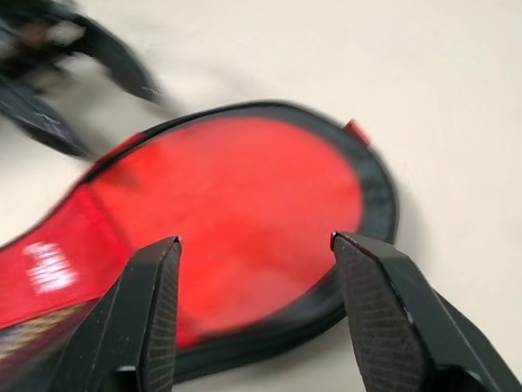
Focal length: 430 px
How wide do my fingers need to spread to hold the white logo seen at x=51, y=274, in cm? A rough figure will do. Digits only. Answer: 2
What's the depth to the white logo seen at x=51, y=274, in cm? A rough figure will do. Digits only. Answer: 23
